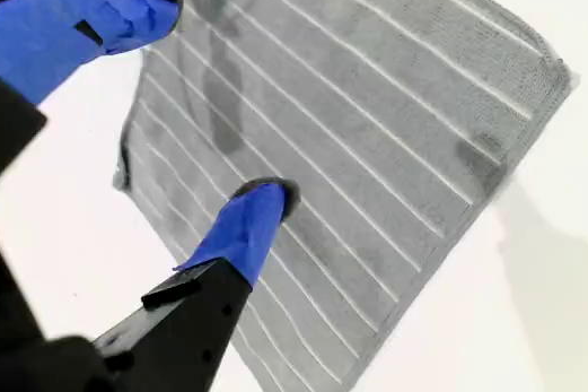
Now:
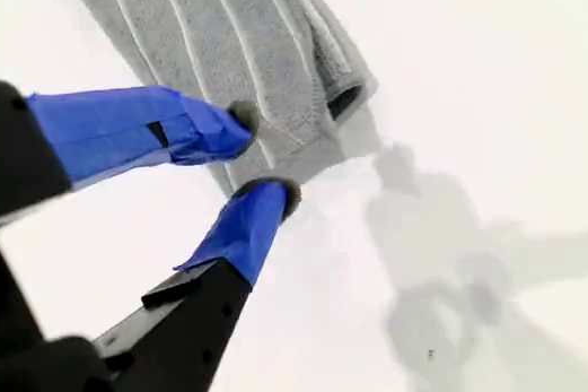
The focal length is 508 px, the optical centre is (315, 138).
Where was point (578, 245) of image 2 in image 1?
out of view
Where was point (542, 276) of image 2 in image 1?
out of view
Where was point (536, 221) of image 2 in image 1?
out of view
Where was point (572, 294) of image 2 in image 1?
out of view
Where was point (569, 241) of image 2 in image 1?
out of view
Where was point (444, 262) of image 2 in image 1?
out of view
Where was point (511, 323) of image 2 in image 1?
out of view
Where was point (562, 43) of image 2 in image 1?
out of view
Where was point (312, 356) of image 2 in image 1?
out of view
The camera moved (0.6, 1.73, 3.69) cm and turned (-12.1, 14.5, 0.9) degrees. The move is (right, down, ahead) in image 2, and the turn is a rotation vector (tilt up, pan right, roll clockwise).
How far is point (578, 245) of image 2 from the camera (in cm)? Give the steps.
Same point in image 1: out of view, so can't triangulate
Estimated depth ≈ 19.0 cm
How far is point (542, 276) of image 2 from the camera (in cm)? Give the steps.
Same point in image 1: out of view, so can't triangulate
Estimated depth ≈ 19.8 cm
